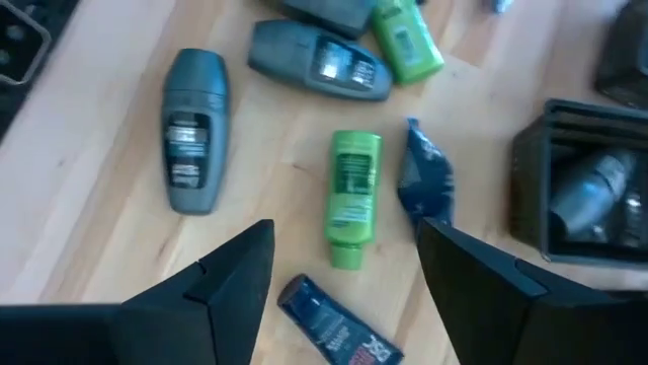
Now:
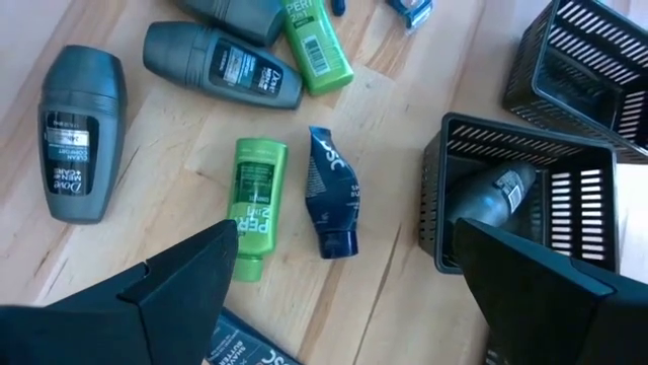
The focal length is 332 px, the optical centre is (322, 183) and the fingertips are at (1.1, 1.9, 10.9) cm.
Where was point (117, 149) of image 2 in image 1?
[225, 145]
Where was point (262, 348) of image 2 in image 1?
[363, 333]
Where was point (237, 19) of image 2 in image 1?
[332, 14]
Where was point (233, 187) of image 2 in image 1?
[332, 178]
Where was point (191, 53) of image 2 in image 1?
[293, 50]
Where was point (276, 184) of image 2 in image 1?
[373, 174]
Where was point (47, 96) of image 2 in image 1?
[168, 98]
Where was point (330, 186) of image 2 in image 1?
[425, 176]
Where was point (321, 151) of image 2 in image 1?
[418, 142]
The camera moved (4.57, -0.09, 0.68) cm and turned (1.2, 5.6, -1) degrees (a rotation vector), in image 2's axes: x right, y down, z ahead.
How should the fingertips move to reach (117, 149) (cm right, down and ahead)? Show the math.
Same point in image 1: (225, 145)
Lens distortion: small
Without the rotation = (225, 145) rotated by (-1.2, -5.6, 1) degrees = (190, 149)
Parallax in x = 190 - 117 = 73 px
Pixels from centre = 190 - 322 = -132 px
Depth = (focal length · move right - pixels from centre · move ahead) / parallax = (332 · 4.57 - (-132) · 0.68) / 73 = (1517.24 - (-89.76)) / 73 = 1607 / 73 = 22.0 cm
Right of the camera ≈ -13.7 cm
Down from the camera ≈ -2.2 cm
Offset = (right, down, depth) - fingertips = (-13.7, -2.2, 22.0) - (1.1, 1.9, 10.9) = (-14.8, -4.1, 11.1) cm
Would the fingertips close on that exact spot? no
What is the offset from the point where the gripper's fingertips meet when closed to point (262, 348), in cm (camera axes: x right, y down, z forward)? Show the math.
Same point in image 1: (363, 333)
Lens distortion: small
Without the rotation = (363, 333) rotated by (-1.2, -5.6, 1) degrees = (328, 341)
Parallax in x = 328 - 262 = 66 px
Pixels from centre = 328 - 322 = 6 px
Depth = (focal length · move right - pixels from centre · move ahead) / parallax = (332 · 4.57 - 6 · 0.68) / 66 = (1517.24 - 4.08) / 66 = 1513.16 / 66 = 22.9 cm
Right of the camera = (x - centre x) · depth / focal length = (262 - 322) · 22.9 / 332 = -4.1 cm
Down from the camera = (y - centre y) · depth / focal length = (348 - 183) · 22.9 / 332 = 11.4 cm
Offset = (right, down, depth) - fingertips = (-4.1, 11.4, 22.9) - (1.1, 1.9, 10.9) = (-5.2, 9.5, 12.0) cm
Would the fingertips close on that exact spot? no
